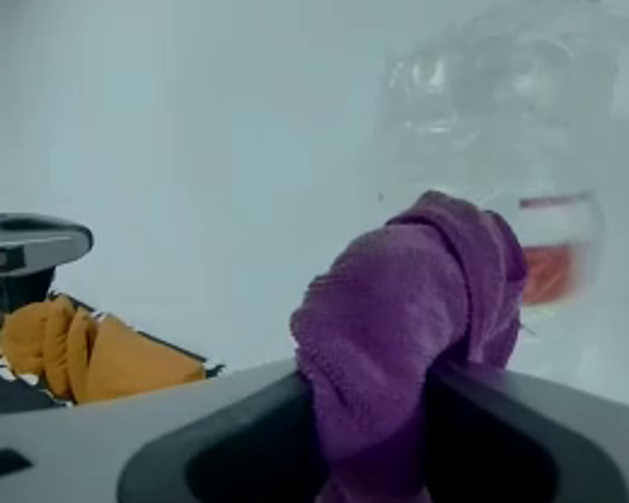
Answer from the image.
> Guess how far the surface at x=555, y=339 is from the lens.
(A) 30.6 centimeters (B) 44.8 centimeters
(A)
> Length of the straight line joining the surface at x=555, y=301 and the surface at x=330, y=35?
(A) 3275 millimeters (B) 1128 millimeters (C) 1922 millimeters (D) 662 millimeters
(D)
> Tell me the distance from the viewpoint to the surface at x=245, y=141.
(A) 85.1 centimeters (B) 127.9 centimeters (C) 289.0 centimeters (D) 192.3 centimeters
(A)
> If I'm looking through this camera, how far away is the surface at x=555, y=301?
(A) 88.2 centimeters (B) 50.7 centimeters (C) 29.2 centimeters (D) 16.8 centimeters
(C)
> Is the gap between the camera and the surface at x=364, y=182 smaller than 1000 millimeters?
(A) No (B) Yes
(B)
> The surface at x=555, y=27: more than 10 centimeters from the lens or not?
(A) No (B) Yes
(B)
